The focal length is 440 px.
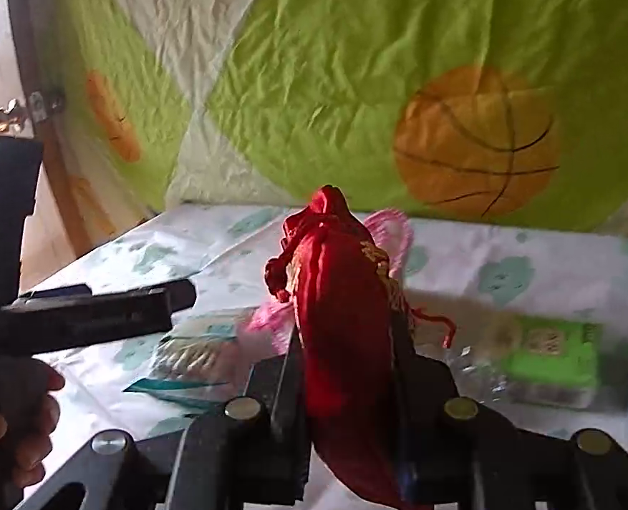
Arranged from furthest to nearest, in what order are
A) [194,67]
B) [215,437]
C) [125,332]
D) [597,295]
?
1. [194,67]
2. [597,295]
3. [125,332]
4. [215,437]

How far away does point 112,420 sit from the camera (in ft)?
0.853

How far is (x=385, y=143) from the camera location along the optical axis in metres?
0.377

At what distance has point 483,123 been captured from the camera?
0.318 meters

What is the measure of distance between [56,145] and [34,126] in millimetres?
60

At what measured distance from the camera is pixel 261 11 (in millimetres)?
372

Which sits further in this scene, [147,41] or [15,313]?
[147,41]

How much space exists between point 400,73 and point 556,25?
133 millimetres

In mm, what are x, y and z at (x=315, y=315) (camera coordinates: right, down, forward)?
(0, 12, 87)

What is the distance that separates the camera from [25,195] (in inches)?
6.75

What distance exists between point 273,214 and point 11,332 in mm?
396

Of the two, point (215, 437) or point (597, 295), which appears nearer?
point (215, 437)

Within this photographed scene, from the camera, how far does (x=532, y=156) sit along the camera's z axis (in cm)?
31.8

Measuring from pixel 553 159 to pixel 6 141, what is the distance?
0.369 metres

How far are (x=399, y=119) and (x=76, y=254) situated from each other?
703 millimetres

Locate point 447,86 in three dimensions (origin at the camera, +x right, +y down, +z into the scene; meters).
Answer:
(0.105, -0.132, 0.316)

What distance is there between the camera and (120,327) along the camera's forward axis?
18.5 cm

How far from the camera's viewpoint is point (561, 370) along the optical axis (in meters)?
0.194

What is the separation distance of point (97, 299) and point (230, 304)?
0.620 ft

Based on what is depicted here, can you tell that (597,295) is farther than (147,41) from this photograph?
No

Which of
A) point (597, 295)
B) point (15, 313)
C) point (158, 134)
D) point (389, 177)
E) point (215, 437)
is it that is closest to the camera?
point (215, 437)

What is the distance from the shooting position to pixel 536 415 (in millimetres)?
202

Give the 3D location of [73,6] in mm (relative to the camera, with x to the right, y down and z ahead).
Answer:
(-398, -384, 546)
